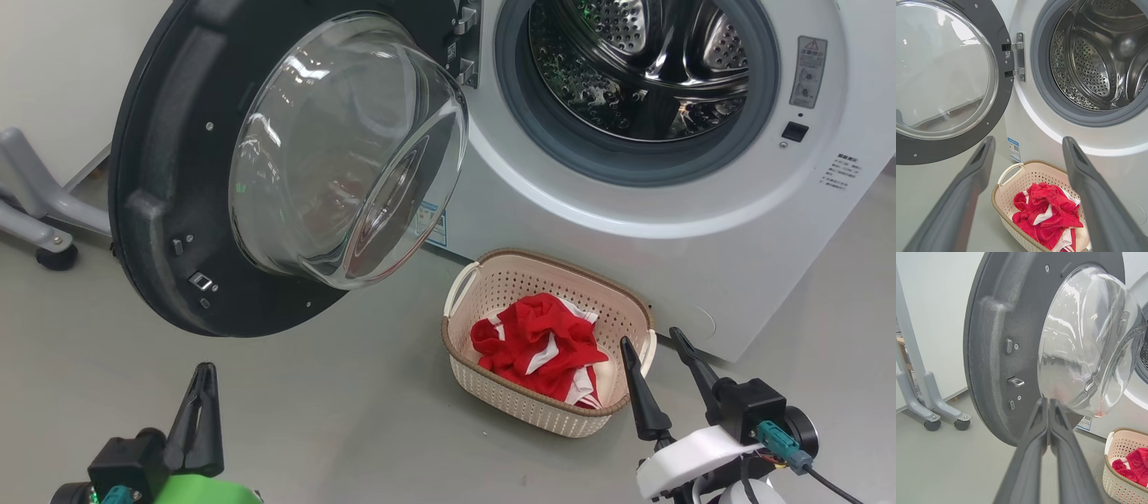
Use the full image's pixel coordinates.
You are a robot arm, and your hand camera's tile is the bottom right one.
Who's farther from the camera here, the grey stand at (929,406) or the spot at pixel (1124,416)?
grey stand at (929,406)
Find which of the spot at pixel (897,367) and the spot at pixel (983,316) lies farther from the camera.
spot at pixel (897,367)
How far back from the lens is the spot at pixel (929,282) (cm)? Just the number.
74.1
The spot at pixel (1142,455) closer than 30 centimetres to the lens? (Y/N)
N
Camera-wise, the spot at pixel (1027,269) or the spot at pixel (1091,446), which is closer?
spot at pixel (1027,269)
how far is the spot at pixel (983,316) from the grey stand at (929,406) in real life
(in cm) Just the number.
79.5
